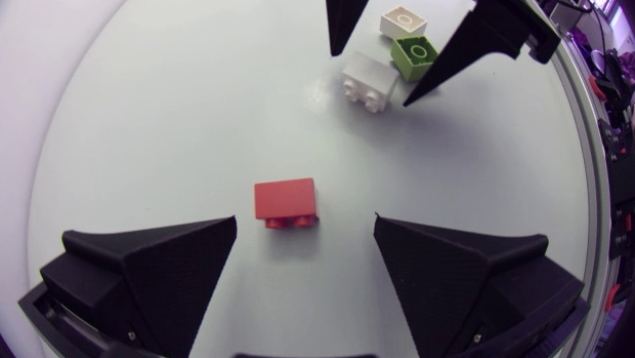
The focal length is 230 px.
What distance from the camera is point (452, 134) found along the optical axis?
0.15 meters

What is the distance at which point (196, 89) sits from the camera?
17.7 centimetres

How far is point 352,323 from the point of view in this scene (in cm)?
12.5

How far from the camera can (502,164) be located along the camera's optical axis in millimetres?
142

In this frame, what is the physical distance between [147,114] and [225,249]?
0.17 meters

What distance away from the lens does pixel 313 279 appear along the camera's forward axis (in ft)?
0.44

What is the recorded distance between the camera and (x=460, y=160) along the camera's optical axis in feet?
0.48

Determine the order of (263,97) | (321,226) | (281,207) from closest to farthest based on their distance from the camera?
(281,207) < (321,226) < (263,97)

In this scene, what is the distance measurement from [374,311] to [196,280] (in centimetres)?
10.7

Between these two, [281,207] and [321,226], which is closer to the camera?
[281,207]

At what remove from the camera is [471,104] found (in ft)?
0.51

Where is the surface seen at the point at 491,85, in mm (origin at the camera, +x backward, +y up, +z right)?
(-160, 82, 165)

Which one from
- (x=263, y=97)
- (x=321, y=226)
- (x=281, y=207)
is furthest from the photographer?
(x=263, y=97)

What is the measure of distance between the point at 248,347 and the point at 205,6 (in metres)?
0.36

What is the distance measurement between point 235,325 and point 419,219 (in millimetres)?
141

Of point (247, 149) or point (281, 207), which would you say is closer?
point (281, 207)

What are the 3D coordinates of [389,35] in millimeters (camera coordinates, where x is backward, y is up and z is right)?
(-172, 126, 67)

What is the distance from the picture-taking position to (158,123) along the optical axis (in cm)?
17.2

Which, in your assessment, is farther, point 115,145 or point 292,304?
point 115,145

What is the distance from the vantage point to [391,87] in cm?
13.1

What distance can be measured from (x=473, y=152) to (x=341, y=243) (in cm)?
11.8

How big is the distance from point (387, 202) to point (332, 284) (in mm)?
61

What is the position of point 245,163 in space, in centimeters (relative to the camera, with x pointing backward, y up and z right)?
(-15.6, 1.0, -5.0)
